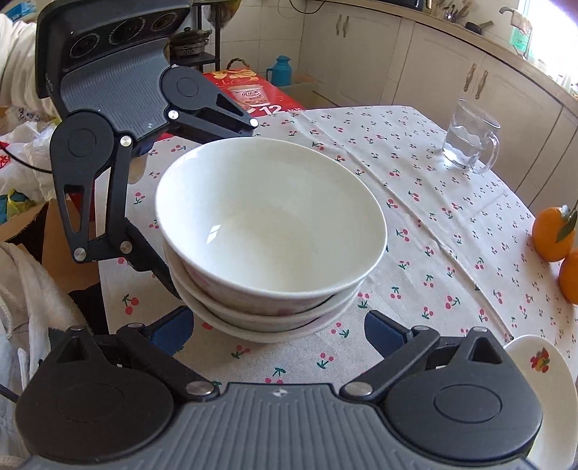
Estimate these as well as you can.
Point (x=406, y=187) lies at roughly 0.290 m from the camera.
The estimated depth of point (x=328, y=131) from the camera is 0.348 m.
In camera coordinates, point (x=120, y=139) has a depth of 0.129 m.
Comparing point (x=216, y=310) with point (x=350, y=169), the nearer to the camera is point (x=216, y=310).
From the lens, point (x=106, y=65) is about 0.112 m away.
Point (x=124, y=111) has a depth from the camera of 0.130 m.
